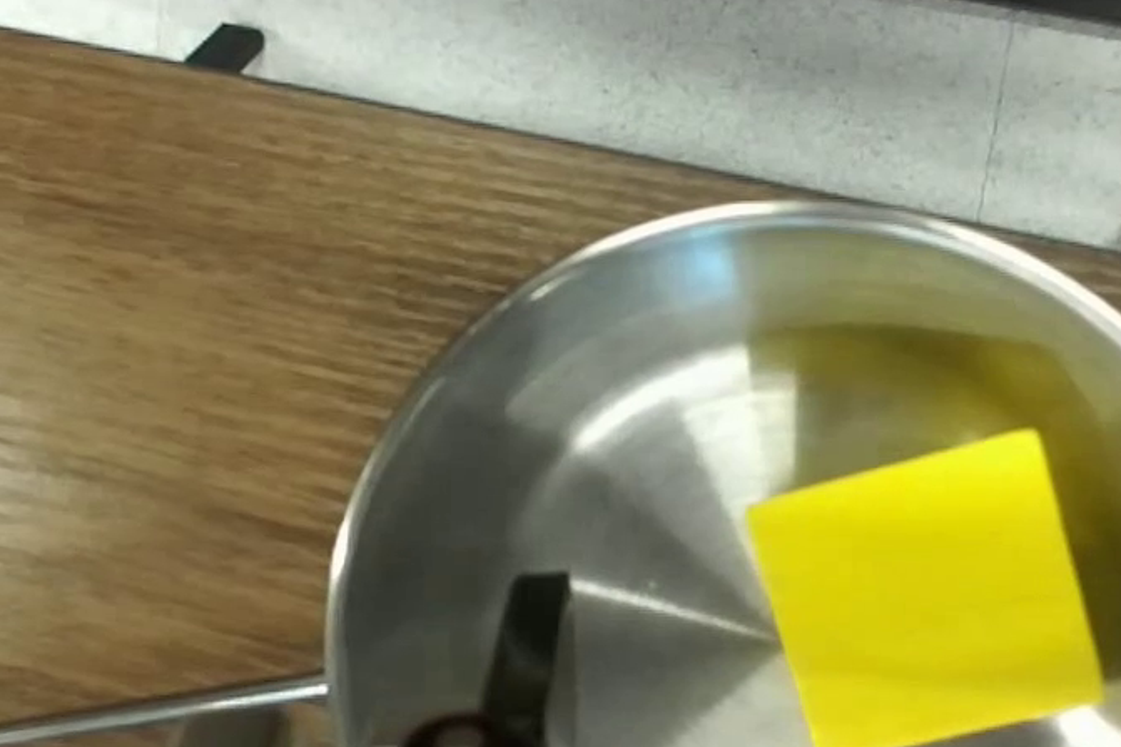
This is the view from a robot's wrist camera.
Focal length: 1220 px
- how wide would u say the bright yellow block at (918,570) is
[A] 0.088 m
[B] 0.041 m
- B
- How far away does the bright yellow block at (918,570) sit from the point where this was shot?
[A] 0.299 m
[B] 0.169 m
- B
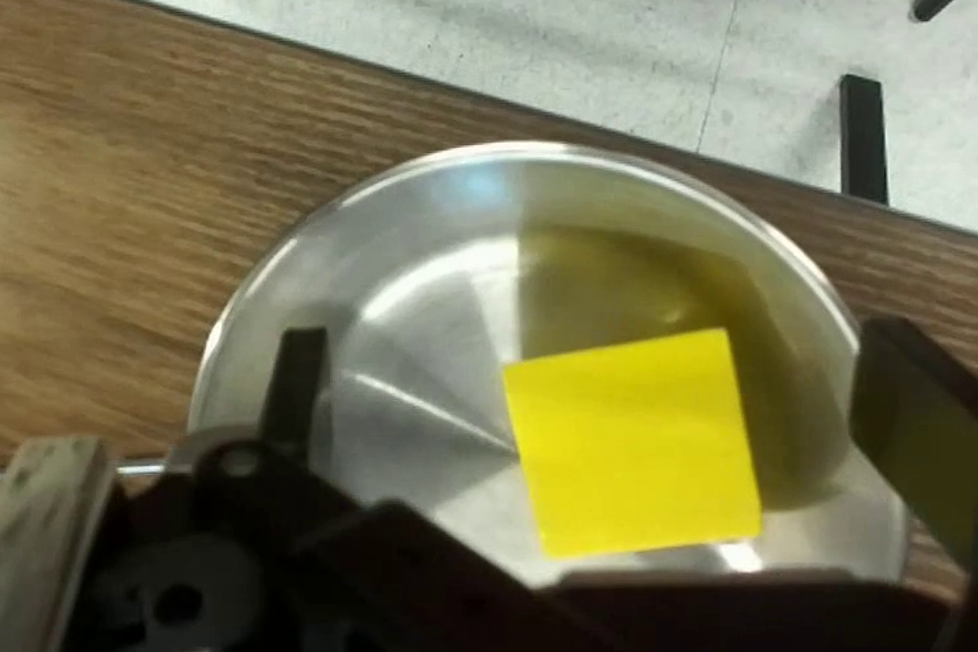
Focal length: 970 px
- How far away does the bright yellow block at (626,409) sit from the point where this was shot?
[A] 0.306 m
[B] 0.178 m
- B
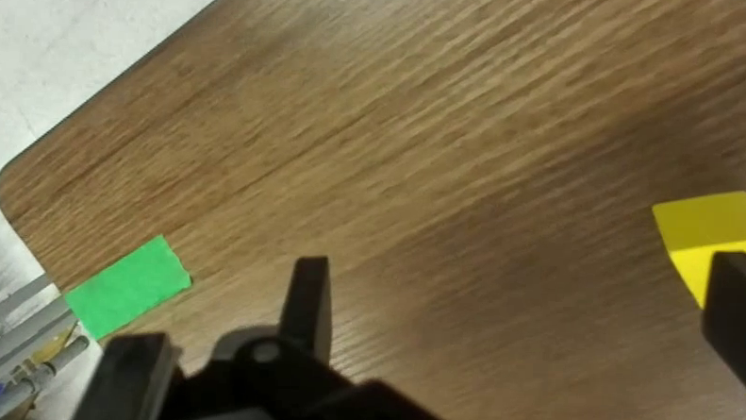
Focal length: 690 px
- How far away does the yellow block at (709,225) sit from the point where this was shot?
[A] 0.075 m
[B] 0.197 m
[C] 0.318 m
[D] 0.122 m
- B
